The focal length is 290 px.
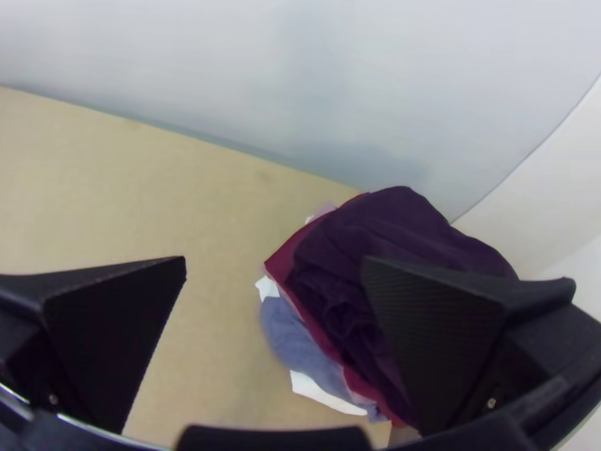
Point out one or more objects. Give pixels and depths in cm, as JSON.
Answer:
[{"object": "dark purple garment", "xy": [410, 225], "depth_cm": 30.8}]

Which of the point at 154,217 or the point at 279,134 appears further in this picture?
the point at 279,134

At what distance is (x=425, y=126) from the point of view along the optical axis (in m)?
0.527

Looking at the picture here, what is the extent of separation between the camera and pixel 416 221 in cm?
31.5

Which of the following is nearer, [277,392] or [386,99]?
[277,392]

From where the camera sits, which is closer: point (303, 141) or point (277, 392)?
point (277, 392)

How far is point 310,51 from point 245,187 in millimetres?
272

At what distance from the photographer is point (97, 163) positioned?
43.8 cm

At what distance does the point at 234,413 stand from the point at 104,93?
689mm

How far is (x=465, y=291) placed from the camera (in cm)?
5.5

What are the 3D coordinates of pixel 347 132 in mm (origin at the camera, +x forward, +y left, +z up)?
(564, -99, 189)

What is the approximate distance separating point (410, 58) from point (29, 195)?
0.742 metres

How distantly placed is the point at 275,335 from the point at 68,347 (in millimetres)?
377

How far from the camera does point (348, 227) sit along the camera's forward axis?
293 millimetres

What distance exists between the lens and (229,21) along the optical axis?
14.49 inches

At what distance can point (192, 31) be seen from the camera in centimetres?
38.2

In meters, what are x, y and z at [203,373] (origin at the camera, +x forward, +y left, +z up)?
(0.360, 0.134, -0.220)

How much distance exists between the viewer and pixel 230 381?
368mm
